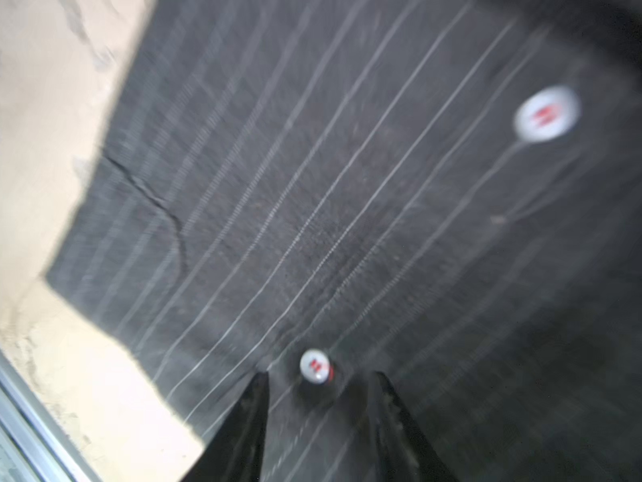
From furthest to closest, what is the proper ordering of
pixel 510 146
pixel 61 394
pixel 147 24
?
1. pixel 61 394
2. pixel 147 24
3. pixel 510 146

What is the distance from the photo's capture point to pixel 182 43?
14.8 centimetres

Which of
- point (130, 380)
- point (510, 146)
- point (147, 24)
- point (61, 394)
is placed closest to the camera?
point (510, 146)

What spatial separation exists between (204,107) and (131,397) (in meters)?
0.18

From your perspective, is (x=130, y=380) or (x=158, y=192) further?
(x=130, y=380)

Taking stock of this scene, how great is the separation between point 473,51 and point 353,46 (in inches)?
1.71

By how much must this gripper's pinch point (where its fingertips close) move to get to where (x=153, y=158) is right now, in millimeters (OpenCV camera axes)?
(-99, -96, 67)

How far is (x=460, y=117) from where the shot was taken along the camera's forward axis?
96 millimetres

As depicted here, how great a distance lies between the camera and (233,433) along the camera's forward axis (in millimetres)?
67

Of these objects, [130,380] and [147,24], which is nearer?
[147,24]

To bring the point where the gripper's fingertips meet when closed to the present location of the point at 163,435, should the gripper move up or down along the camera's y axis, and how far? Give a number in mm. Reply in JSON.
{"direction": "down", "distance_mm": 71}

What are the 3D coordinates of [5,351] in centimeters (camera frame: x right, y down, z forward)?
(-26.6, 8.7, 22.6)

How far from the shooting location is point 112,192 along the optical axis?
17.6 cm

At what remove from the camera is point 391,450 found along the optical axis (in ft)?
0.24

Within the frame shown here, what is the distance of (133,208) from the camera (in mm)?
170

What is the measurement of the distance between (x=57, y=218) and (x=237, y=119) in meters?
0.17

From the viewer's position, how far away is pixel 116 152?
173 millimetres

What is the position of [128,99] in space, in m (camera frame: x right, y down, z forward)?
(-0.121, -0.083, 0.167)

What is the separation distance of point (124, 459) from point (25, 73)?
0.896ft

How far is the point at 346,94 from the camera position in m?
0.11

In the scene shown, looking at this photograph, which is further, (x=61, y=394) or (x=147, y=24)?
(x=61, y=394)

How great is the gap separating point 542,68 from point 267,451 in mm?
193

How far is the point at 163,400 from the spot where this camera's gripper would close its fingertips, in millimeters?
137

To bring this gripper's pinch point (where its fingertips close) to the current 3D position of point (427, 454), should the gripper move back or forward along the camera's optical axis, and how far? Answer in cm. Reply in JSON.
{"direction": "back", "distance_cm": 3.3}

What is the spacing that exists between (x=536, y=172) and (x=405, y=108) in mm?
48

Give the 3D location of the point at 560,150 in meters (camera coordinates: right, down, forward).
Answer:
(0.078, -0.028, 0.088)

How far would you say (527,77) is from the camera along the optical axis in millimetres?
91
